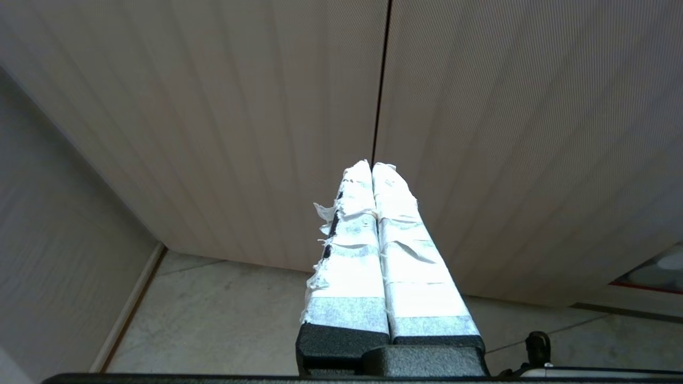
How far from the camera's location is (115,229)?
0.653m

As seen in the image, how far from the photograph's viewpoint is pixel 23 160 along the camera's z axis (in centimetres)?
47.1

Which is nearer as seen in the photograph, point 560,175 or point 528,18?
point 528,18

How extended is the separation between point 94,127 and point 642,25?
57.9 centimetres

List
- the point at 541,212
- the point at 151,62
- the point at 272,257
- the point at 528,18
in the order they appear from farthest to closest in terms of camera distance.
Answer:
the point at 272,257 → the point at 541,212 → the point at 151,62 → the point at 528,18

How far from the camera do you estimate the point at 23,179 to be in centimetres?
47.7

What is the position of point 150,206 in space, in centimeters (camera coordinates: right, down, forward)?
(-33.3, 1.9, 60.6)

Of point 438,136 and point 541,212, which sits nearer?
point 438,136

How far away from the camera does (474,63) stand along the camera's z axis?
0.982 ft

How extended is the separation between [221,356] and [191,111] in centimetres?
50.0

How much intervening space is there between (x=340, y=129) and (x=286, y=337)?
0.488 m

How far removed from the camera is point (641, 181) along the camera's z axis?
0.376 metres

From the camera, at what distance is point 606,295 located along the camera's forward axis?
676mm

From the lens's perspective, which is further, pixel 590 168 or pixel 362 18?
pixel 590 168

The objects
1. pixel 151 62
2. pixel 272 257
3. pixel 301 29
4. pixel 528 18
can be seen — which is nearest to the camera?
pixel 528 18

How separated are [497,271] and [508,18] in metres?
0.452

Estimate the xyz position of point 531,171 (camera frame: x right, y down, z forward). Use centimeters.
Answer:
(21.5, -2.8, 39.2)

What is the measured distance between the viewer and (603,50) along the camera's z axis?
0.272 m

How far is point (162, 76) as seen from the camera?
0.363 metres

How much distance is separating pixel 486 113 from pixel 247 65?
9.33 inches

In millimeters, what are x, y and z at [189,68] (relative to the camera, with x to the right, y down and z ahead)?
(-154, -129, 350)

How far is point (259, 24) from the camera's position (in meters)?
0.299

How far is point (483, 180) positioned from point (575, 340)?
52.4 centimetres
